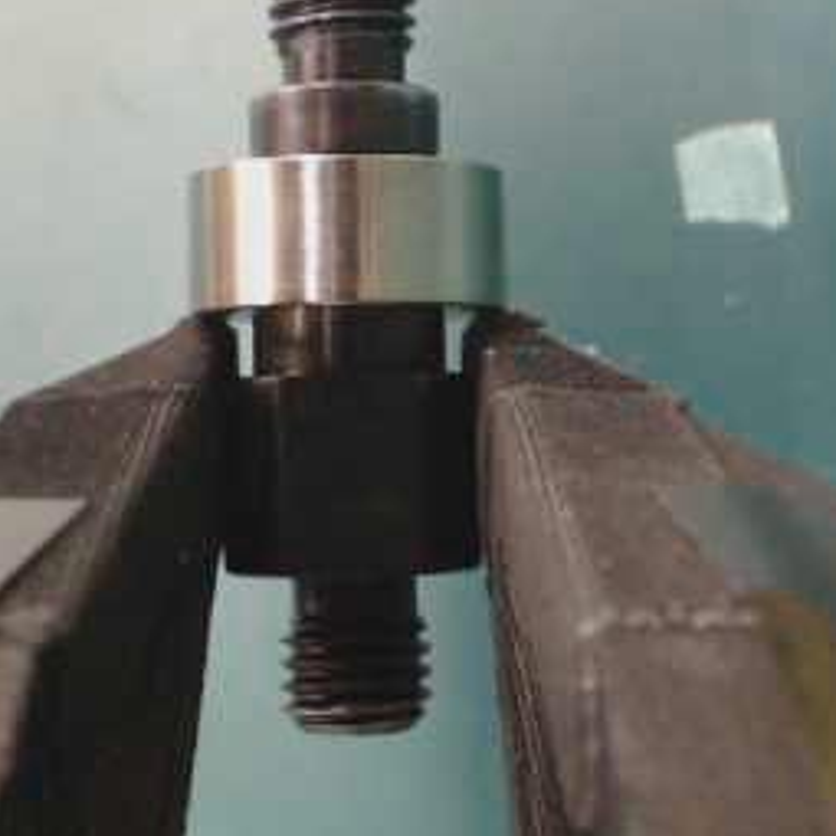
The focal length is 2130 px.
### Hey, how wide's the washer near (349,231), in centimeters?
1.1 centimeters

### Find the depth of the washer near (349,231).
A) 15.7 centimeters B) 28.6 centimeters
A) 15.7 centimeters

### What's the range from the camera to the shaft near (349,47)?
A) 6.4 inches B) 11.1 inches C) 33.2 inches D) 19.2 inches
A) 6.4 inches

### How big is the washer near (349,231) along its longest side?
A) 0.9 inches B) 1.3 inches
A) 0.9 inches

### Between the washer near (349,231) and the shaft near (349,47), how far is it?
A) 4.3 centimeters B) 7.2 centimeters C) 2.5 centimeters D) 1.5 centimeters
D) 1.5 centimeters

